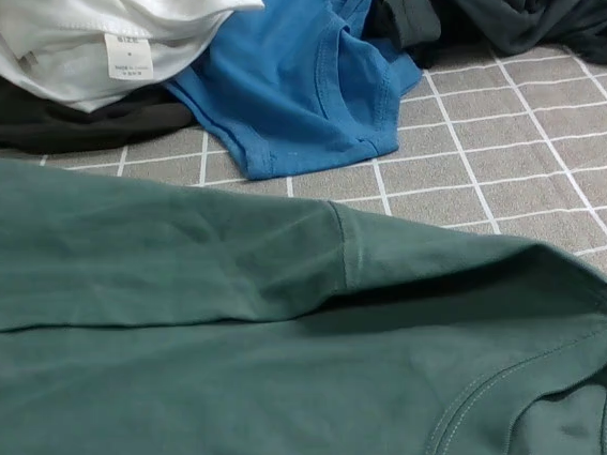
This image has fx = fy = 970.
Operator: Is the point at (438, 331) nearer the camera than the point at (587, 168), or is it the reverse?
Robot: The point at (438, 331).
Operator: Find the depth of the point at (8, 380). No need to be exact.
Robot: ~16 inches.
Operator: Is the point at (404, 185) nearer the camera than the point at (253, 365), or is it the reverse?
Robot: The point at (253, 365).
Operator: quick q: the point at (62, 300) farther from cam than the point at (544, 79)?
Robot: No.
